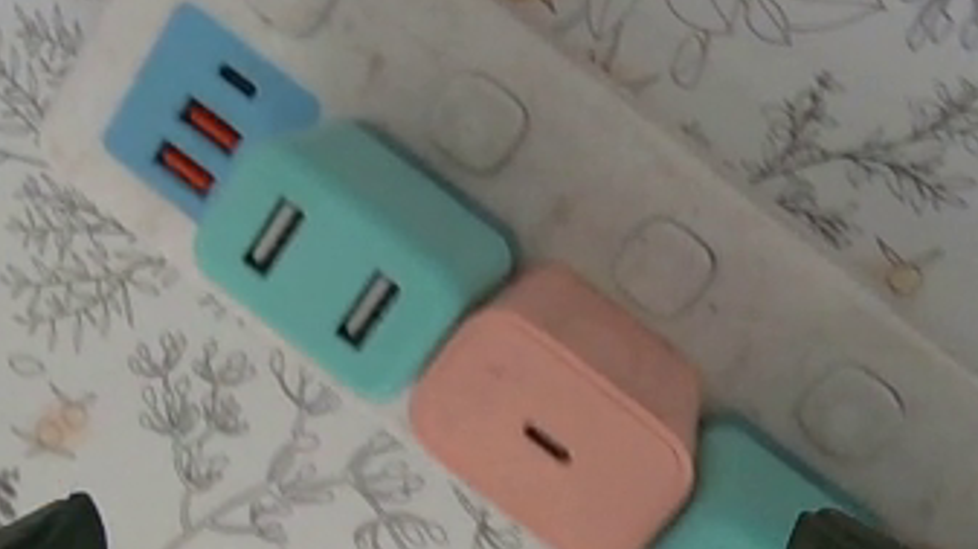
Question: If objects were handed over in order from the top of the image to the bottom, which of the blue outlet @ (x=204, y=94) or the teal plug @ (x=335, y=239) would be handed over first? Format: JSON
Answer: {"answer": "the blue outlet"}

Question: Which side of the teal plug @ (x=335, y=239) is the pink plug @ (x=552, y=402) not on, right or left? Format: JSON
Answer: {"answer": "left"}

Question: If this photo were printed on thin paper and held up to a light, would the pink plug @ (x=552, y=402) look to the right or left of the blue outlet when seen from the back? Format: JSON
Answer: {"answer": "left"}

